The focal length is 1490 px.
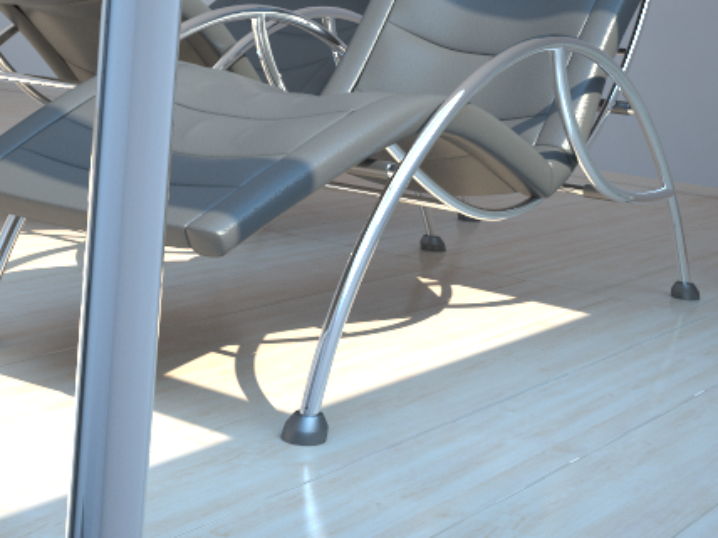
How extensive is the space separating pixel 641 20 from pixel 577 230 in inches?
57.0

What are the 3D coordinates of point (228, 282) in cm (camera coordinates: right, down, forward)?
(-31, 3, 360)

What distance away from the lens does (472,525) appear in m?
2.12

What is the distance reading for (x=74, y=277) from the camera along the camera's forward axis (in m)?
3.51

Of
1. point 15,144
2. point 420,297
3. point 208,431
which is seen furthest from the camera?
point 420,297

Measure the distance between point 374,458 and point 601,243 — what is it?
2.39m

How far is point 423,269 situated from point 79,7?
1134mm

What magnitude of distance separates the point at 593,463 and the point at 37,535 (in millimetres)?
924

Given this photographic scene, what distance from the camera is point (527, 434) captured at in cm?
256

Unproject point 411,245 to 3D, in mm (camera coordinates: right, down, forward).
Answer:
(153, -69, 4313)

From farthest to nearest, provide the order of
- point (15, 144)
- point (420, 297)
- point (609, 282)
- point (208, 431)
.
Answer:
1. point (609, 282)
2. point (420, 297)
3. point (15, 144)
4. point (208, 431)

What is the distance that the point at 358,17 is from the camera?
4097 mm

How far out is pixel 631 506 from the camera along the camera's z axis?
7.37 ft

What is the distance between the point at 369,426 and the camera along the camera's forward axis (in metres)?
2.54

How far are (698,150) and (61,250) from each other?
122 inches

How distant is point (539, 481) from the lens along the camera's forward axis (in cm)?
233

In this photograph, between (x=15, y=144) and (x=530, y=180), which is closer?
(x=15, y=144)

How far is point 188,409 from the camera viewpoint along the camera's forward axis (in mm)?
2551

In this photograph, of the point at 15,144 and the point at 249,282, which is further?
the point at 249,282

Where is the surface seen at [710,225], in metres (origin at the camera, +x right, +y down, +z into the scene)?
(1.24, -0.15, 5.22)

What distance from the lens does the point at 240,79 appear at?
3017mm

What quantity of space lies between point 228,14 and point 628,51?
94cm
